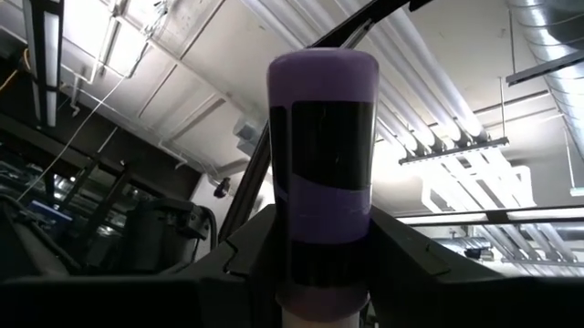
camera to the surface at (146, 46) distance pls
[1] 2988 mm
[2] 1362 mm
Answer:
[1]
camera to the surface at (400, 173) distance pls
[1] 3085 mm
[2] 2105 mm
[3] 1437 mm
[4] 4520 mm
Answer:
[1]
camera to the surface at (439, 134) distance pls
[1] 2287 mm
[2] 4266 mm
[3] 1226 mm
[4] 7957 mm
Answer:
[1]
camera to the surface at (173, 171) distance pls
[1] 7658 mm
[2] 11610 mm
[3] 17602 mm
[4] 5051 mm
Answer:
[4]
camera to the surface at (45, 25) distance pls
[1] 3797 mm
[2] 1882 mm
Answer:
[2]
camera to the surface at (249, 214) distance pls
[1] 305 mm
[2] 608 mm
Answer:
[2]
